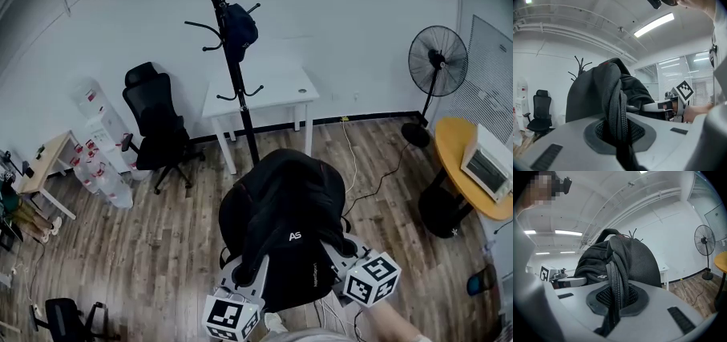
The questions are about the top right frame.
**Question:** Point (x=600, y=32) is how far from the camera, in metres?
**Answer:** It's 1.770 metres away.

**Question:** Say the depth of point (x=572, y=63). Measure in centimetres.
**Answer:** 132.6 centimetres.

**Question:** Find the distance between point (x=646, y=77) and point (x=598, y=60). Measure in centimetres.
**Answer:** It comes to 218.5 centimetres.

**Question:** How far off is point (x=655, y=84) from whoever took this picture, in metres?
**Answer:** 2.258 metres or so.

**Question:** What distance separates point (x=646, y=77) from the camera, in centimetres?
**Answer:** 251.5 centimetres or so.

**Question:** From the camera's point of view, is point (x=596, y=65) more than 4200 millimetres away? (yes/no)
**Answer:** No.

